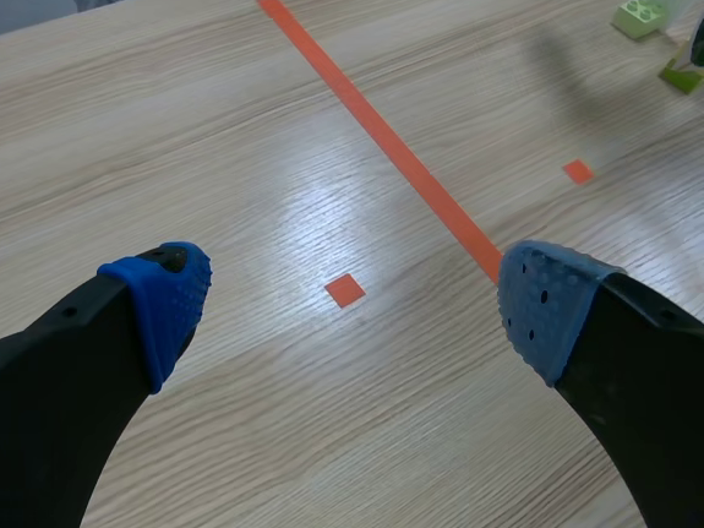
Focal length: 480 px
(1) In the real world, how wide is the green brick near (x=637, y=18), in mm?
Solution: The span of the green brick near (x=637, y=18) from edge to edge is 45mm.
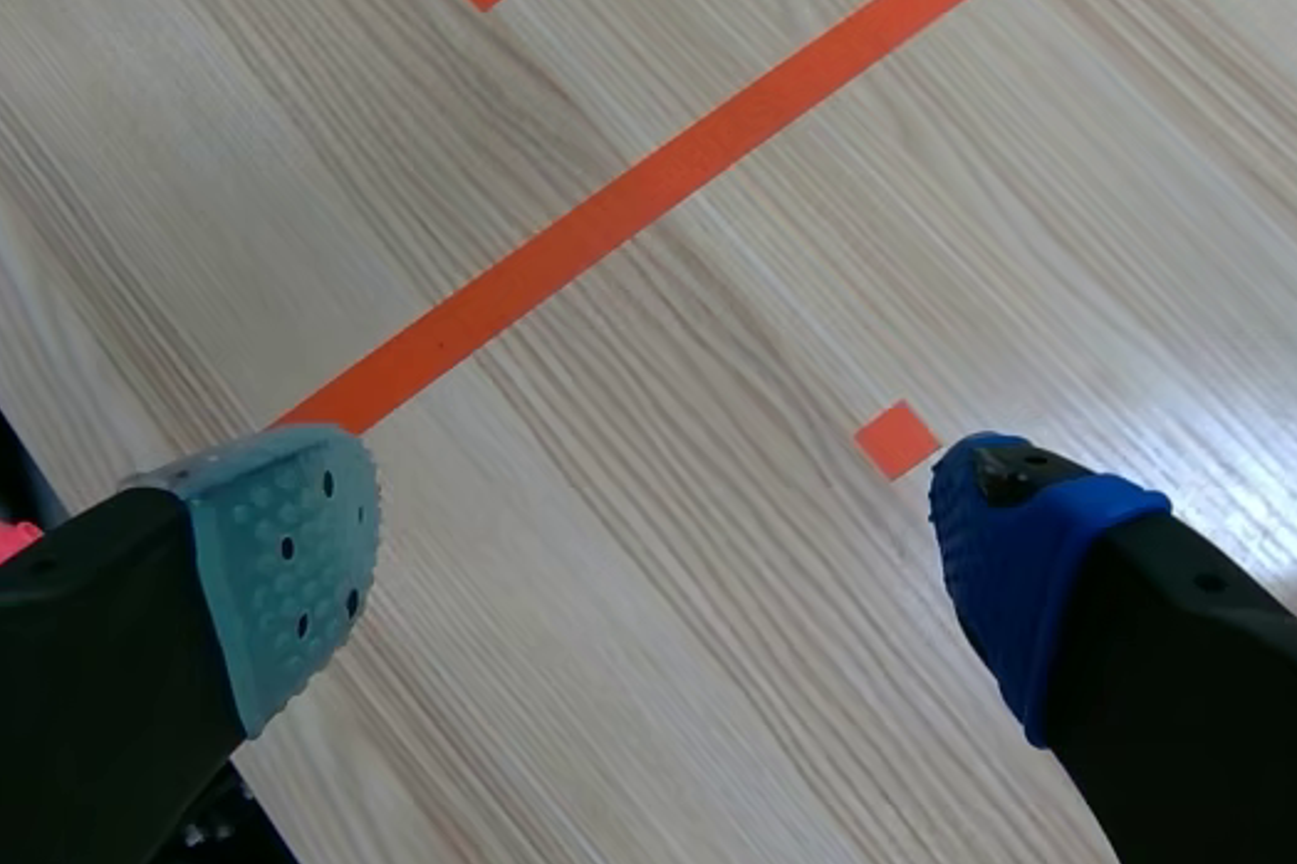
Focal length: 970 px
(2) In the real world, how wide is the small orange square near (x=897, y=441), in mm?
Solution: The span of the small orange square near (x=897, y=441) from edge to edge is 20mm.
